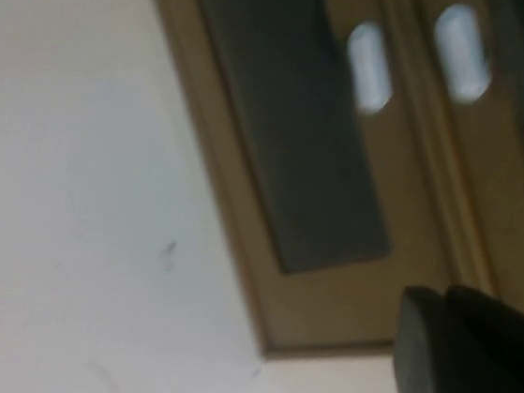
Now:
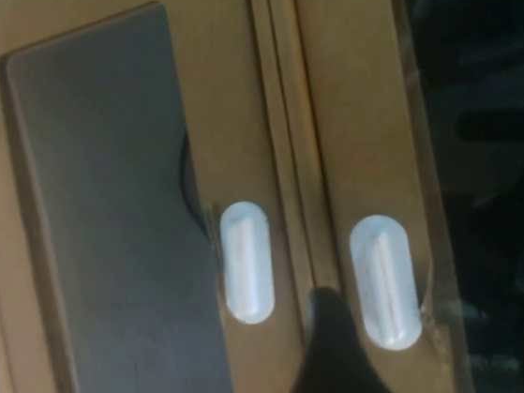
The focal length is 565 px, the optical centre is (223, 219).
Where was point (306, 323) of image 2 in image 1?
[414, 99]
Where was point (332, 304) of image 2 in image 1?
on the gripper
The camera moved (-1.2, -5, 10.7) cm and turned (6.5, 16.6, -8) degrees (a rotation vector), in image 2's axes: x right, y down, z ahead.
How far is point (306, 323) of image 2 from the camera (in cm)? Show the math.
Same point in image 1: (414, 99)
Lens distortion: small
Without the rotation = (414, 99) rotated by (-6.5, -16.6, 8) degrees = (252, 184)
Shift in y = 184 - 323 = -139 px
Pixels from centre = 184 - 219 = -35 px
Depth = (focal length · move down - pixels from centre · move ahead) / shift = (565 · (-5) - (-35) · 10.7) / (-139) = (-2825 - (-374.5)) / (-139) = -2450.5 / (-139) = 17.6 cm
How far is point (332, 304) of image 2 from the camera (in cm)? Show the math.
Same point in image 1: it moves with the camera, so can't triangulate
Depth by eye ≈ 9.5 cm
